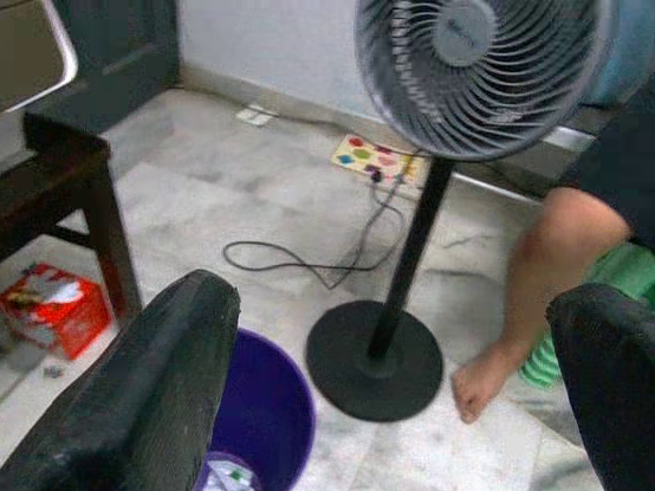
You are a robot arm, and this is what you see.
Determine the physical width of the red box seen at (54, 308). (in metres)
0.159 m.
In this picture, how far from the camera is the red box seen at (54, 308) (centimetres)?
84.0 cm.
